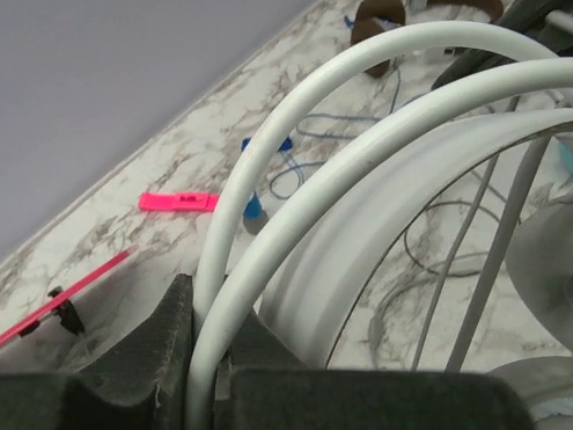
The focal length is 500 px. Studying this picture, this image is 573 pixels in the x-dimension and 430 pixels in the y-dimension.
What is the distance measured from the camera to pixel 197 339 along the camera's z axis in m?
0.098

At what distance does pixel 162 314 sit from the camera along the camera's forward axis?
0.347 feet

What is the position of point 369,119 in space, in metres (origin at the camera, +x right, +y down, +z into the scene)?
(0.113, -0.132, 0.713)

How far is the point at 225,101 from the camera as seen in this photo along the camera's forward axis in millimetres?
813

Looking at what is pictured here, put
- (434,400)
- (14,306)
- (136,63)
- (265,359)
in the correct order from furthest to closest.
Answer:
(136,63) > (14,306) > (265,359) > (434,400)

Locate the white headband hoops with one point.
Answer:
(210,333)

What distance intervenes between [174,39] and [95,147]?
0.203m

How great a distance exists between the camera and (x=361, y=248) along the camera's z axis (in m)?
0.117

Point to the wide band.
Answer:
(390, 206)

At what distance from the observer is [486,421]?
3.3 centimetres

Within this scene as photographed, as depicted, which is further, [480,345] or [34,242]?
[34,242]

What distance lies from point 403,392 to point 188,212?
67.4 cm

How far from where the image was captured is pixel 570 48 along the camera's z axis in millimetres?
189

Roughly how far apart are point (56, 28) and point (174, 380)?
0.662 m

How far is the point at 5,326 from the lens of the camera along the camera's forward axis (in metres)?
0.643

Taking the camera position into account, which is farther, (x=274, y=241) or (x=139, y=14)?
(x=139, y=14)

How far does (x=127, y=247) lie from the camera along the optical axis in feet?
2.227

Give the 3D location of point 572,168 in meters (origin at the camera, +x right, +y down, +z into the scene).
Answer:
(0.324, -0.053, 0.605)

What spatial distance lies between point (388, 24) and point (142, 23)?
348 mm
